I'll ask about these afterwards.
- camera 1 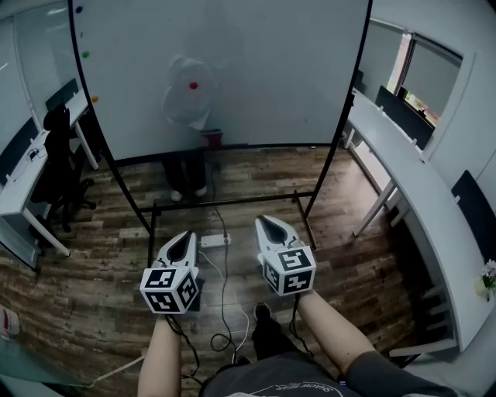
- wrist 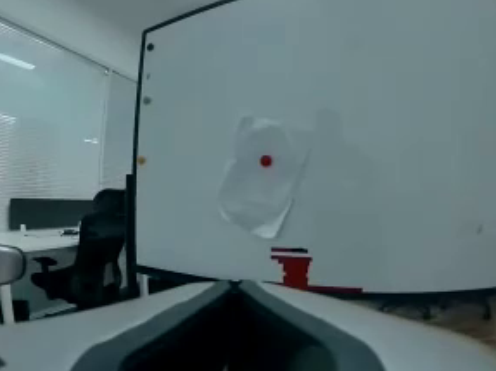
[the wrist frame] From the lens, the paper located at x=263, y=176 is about 67.5 centimeters away.
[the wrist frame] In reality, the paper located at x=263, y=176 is 19.8 centimeters wide.
